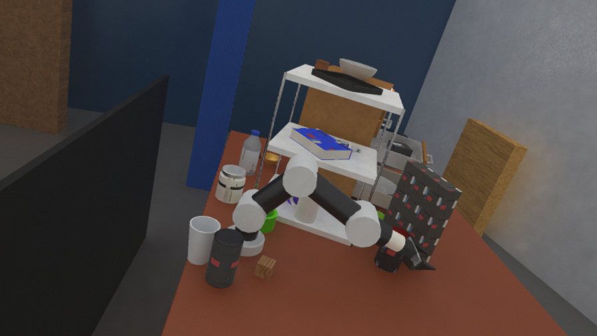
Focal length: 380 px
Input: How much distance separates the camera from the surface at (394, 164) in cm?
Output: About 141.1 cm
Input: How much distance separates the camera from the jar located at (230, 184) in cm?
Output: About 117.8 cm
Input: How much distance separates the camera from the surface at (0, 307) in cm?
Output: About 76.2 cm
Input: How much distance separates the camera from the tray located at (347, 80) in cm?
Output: About 121.8 cm
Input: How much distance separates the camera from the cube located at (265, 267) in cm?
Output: About 91.9 cm
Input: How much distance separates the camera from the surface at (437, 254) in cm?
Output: About 128.4 cm
